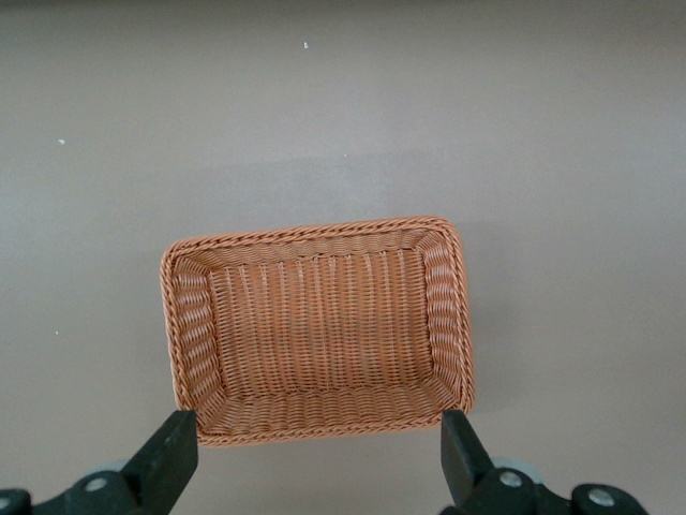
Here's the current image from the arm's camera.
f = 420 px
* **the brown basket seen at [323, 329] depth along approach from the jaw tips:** 35.8 cm
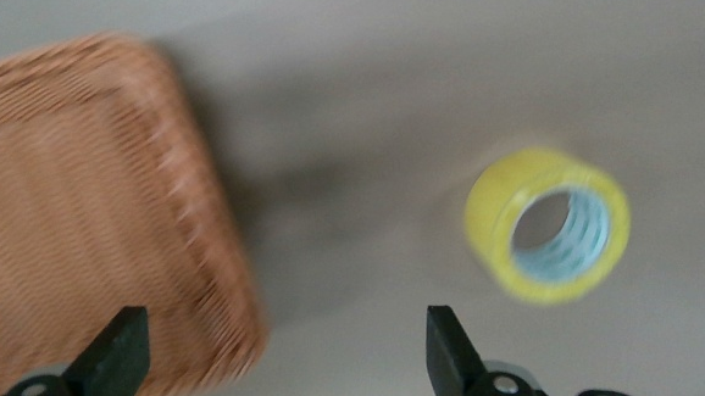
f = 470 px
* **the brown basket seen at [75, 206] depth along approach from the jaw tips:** 17.2 cm
